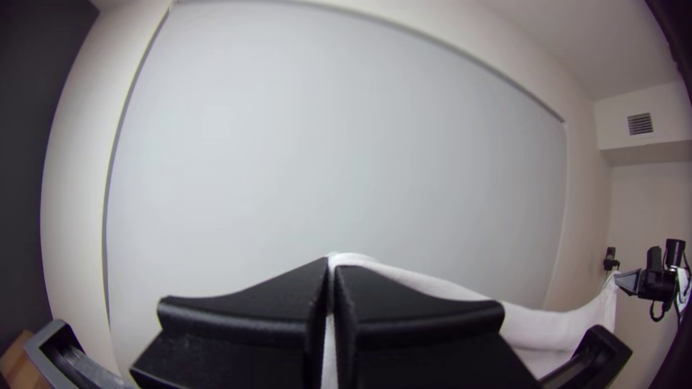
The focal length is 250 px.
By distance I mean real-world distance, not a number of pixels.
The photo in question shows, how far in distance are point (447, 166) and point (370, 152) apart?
23.3 cm

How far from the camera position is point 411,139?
0.644m

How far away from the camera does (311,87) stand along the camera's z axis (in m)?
0.615

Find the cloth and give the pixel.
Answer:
(426, 282)

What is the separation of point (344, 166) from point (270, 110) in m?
0.240

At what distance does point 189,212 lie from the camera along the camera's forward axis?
0.590 meters

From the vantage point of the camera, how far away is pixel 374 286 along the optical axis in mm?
68

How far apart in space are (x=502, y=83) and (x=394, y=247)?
0.721m

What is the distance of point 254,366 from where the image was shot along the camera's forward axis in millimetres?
34

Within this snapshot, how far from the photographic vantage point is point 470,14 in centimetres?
65.6

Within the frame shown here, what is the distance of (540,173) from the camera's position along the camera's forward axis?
0.706m

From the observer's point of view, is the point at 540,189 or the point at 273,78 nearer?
the point at 273,78

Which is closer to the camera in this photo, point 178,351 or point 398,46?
point 178,351

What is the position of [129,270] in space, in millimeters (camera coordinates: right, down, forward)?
(-634, 232, 571)

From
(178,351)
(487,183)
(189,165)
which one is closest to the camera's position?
(178,351)

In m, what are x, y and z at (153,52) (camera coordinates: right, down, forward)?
(-0.588, -0.483, 0.562)

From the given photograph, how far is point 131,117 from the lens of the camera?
1.849 ft

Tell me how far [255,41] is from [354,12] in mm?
317
